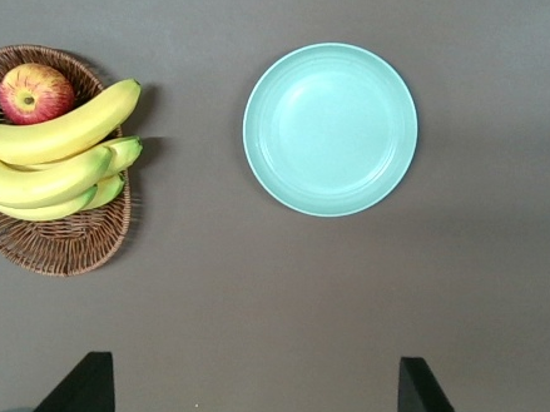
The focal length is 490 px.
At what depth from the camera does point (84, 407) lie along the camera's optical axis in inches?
5.18

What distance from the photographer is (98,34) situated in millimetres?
568

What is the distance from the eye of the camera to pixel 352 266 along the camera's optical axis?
61.9cm

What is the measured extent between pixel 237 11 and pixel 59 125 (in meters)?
0.232

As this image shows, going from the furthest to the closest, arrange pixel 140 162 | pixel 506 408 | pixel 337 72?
pixel 506 408 > pixel 140 162 > pixel 337 72

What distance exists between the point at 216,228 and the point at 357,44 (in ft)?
0.922

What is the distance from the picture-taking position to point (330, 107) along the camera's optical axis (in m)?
0.566

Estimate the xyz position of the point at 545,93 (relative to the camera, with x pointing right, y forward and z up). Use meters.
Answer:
(0.312, 0.546, 0.130)

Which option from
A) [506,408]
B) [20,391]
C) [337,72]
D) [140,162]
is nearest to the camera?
[337,72]

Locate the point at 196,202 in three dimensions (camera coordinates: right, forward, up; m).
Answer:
(-0.099, 0.613, 0.005)

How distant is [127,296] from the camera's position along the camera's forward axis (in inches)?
25.77

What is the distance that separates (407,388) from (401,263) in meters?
0.491

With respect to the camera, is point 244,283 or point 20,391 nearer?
point 244,283

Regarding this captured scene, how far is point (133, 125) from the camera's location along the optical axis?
1.948ft

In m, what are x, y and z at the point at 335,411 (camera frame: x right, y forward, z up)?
(0.084, 0.675, -0.286)

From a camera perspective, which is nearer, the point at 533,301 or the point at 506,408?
the point at 533,301

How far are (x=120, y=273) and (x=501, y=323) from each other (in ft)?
1.651

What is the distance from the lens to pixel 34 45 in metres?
0.546

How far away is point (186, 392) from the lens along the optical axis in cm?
68.6

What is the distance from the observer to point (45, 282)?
659 millimetres

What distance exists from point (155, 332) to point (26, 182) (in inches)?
10.59

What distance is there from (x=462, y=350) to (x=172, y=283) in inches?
15.53

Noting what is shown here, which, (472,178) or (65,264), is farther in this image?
(65,264)
